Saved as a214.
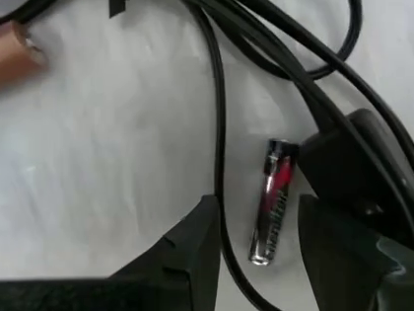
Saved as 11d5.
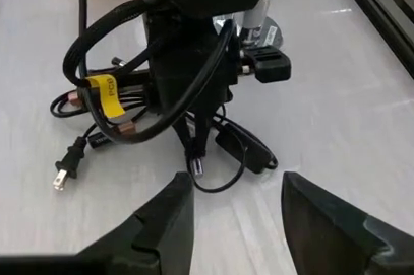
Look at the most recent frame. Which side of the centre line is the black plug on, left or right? left
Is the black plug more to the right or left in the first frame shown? right
